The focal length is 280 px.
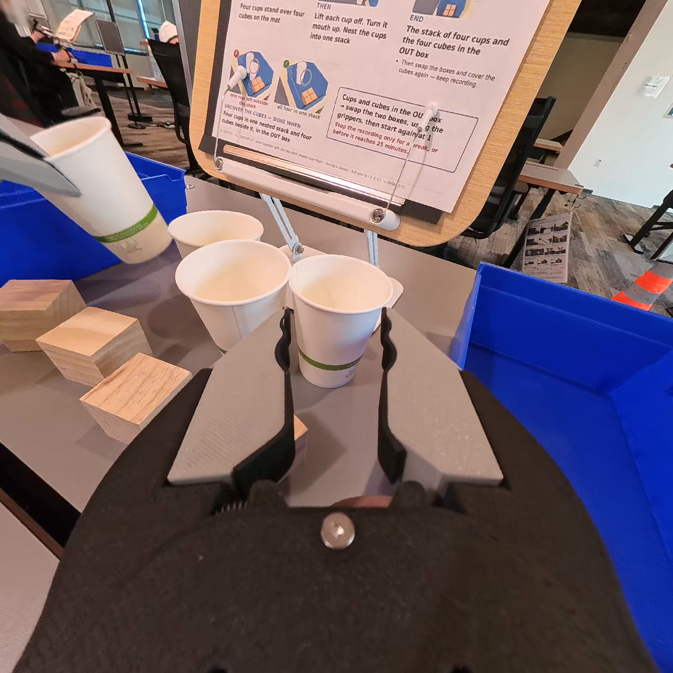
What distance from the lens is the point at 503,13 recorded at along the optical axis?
200 millimetres

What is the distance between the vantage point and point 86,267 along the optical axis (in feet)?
1.212

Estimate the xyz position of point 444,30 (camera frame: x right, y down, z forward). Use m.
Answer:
(0.082, -0.234, 0.216)

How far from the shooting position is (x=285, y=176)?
29.4 cm

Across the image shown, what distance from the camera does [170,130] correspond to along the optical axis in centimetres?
456.2

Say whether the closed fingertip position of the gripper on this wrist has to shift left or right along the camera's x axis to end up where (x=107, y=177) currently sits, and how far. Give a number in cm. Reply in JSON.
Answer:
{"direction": "left", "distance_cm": 19.8}

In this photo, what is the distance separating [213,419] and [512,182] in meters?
1.900

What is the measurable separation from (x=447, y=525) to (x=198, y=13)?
102.1cm

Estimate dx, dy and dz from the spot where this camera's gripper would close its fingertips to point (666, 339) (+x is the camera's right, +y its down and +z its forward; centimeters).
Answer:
(33.1, 1.7, 13.1)

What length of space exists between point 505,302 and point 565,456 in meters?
0.166

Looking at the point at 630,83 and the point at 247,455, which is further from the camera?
the point at 630,83

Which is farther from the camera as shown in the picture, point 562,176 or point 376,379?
point 562,176

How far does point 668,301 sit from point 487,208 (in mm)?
1999

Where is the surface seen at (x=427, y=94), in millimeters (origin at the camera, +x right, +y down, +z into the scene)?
(74, -197, 230)

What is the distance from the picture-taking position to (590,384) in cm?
33.5

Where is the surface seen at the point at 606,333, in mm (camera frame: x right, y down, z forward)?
(289, -4, 302)

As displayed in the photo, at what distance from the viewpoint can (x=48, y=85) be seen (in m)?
2.906

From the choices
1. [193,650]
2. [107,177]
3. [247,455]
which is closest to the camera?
[193,650]

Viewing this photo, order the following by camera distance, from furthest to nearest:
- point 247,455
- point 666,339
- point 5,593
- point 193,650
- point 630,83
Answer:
point 630,83, point 666,339, point 5,593, point 247,455, point 193,650

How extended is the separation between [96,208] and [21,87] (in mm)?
1907

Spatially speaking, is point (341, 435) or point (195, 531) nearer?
point (195, 531)

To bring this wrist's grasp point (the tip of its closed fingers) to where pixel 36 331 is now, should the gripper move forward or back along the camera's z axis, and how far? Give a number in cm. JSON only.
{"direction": "forward", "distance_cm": 11.4}

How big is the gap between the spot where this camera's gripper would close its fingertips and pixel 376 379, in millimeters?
172

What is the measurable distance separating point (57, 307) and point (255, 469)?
32.2 cm

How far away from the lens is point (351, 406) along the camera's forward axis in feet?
0.910

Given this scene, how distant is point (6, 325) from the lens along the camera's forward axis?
25.5 cm

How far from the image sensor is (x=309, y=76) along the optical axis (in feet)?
0.865
